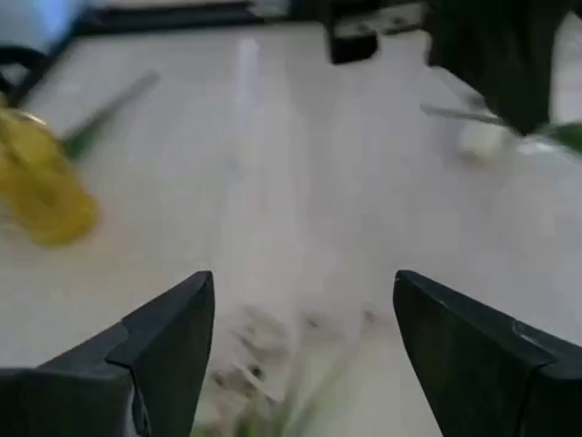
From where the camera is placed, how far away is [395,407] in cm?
24.4

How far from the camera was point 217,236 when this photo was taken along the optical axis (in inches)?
13.25

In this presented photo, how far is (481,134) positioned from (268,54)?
1.004ft

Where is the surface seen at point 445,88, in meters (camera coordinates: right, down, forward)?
(0.177, -0.150, 0.462)

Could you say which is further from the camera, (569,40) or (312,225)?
(569,40)

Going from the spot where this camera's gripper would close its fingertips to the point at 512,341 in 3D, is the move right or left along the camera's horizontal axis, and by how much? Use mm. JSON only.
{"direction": "right", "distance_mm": 34}

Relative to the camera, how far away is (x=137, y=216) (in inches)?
14.01

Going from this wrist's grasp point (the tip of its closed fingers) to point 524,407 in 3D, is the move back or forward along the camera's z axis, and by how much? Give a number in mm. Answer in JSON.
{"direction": "back", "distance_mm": 48}

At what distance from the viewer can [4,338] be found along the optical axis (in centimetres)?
28.1

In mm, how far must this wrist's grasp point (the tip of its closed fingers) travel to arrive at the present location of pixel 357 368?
174

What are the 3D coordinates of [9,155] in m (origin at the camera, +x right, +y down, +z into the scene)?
(-0.206, -0.046, 0.273)

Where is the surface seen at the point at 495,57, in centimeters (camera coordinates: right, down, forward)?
(10.9, -8.6, 21.5)

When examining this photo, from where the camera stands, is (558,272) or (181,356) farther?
(558,272)

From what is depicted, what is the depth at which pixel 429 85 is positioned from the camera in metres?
0.468

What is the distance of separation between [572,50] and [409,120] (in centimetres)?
25.5

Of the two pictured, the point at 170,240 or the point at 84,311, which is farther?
the point at 170,240

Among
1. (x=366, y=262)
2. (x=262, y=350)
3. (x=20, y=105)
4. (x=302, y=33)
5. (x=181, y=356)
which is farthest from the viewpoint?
(x=302, y=33)

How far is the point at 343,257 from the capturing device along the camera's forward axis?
316 mm

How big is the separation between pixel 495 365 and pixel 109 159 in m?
0.422

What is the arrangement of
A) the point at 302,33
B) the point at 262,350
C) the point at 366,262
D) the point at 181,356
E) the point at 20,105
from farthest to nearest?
the point at 302,33
the point at 20,105
the point at 366,262
the point at 262,350
the point at 181,356

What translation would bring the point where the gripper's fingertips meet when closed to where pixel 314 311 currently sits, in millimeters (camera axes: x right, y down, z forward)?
(13, 48, 178)

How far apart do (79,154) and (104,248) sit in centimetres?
14.8

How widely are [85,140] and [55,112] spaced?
0.106m

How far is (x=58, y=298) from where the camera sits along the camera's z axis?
0.302 meters

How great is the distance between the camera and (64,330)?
28.3 centimetres

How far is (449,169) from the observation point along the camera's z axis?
0.375 m

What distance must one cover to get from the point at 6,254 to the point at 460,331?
1.261ft
